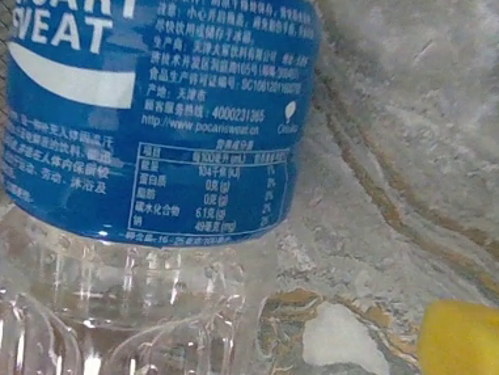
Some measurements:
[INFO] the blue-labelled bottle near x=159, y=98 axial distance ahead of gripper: 0.7 centimetres
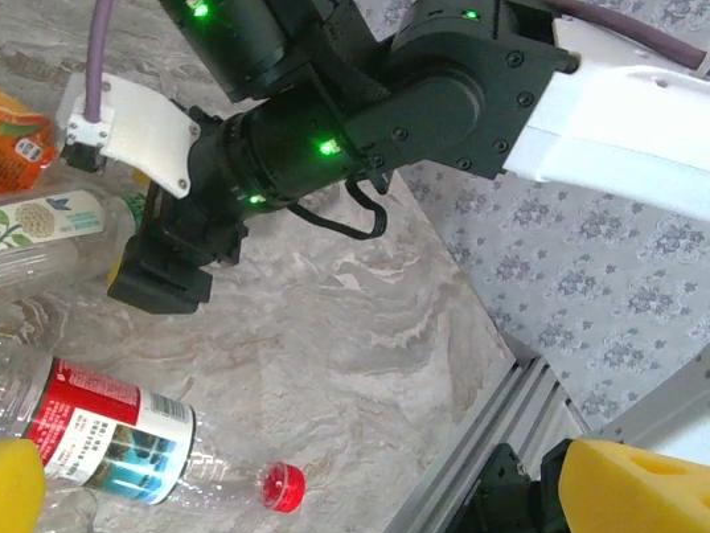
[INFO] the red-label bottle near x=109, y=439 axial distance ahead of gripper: 14.5 centimetres
